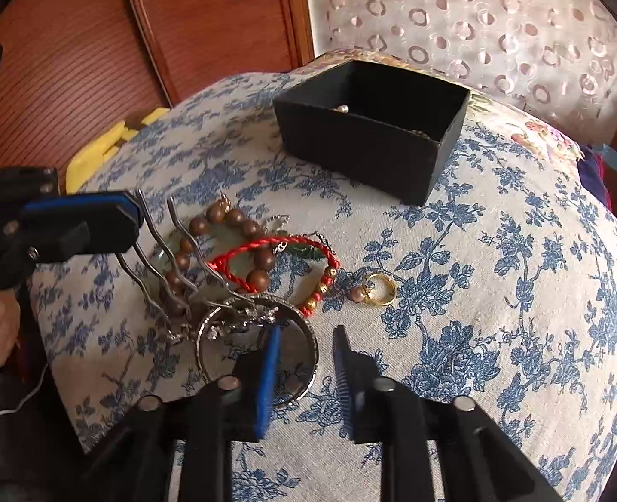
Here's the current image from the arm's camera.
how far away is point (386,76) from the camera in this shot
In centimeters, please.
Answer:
approx. 21.8 cm
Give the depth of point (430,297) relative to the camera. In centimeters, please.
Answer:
approx. 14.0 cm
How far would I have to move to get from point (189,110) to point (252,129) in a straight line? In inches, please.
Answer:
approx. 6.5 in
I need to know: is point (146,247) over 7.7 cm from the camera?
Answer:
yes
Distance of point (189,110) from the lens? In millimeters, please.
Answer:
approx. 336 mm
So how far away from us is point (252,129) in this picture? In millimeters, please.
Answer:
approx. 263 mm
